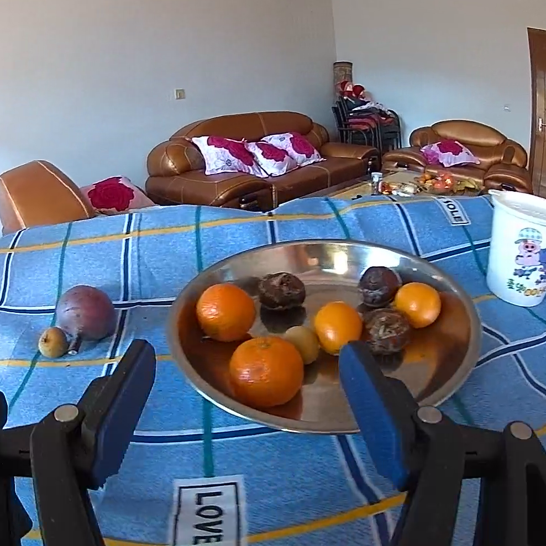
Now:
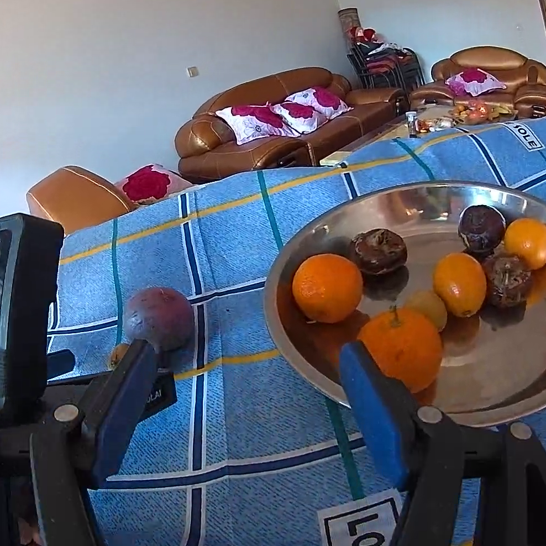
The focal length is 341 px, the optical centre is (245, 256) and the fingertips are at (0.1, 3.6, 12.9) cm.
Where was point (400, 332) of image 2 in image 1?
[267, 357]
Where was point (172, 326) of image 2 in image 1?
[93, 321]
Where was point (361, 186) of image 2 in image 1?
[282, 234]
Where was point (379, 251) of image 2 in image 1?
[279, 290]
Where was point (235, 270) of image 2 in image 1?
[159, 286]
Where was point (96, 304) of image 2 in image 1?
[39, 291]
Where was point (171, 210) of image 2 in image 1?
[118, 225]
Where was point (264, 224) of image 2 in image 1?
[191, 252]
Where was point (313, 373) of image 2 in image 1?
[195, 377]
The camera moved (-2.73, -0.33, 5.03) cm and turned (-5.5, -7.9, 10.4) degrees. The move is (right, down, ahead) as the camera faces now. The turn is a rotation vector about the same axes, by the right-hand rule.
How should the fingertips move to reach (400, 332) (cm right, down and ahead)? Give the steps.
In image 1: (267, 357)
Lens distortion: too large to triangulate
Depth ≈ 15.0 cm
Right of the camera ≈ 7.6 cm
Down from the camera ≈ 3.7 cm
Offset = (right, down, depth) - fingertips = (7.6, 3.7, 15.0) - (0.1, 3.6, 12.9) = (7.5, 0.1, 2.1) cm
Is that point where the fingertips would close? no
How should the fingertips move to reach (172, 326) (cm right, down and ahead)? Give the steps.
In image 1: (93, 321)
Lens distortion: too large to triangulate
Depth ≈ 22.7 cm
Right of the camera ≈ -5.0 cm
Down from the camera ≈ 4.8 cm
Offset = (right, down, depth) - fingertips = (-5.0, 4.8, 22.7) - (0.1, 3.6, 12.9) = (-5.1, 1.2, 9.8) cm
Is that point where the fingertips would close? no
